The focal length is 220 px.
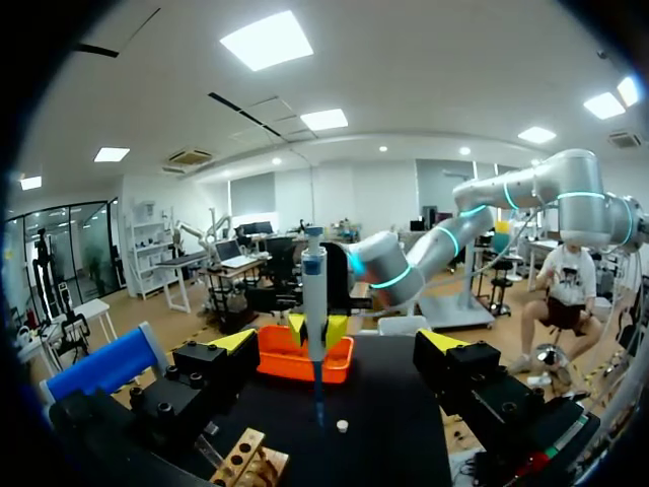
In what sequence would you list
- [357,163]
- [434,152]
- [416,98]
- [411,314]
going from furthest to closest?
[357,163] > [434,152] > [416,98] > [411,314]

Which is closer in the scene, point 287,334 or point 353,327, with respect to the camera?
point 287,334

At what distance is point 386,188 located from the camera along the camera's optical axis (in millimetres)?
4932

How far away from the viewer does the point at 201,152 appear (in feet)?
10.198

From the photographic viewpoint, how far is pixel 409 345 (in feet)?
2.095

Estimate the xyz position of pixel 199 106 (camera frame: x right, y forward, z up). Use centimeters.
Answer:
(-154.3, 164.9, 168.5)

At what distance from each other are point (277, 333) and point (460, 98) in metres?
2.996

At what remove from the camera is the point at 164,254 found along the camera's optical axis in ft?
12.144

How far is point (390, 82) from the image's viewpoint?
1.724 meters

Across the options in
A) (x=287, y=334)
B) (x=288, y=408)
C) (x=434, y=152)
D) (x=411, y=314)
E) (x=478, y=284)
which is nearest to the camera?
(x=288, y=408)

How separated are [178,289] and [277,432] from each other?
174.23 inches

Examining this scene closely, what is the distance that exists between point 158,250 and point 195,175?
1.900 metres

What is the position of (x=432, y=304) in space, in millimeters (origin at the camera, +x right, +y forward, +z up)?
(1153, 2310, -603)

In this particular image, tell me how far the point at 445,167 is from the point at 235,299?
533.0 centimetres

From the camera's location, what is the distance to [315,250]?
7.84 inches

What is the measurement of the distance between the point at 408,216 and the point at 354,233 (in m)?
1.743

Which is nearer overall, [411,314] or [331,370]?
[331,370]

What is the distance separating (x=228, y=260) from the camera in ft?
7.223

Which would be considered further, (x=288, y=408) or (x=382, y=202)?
(x=382, y=202)

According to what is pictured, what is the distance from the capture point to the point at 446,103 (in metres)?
2.005

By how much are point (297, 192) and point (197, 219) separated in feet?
9.315

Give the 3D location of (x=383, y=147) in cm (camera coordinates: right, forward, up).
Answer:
(99.8, 392.5, 215.8)

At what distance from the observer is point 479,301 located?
7.644 ft
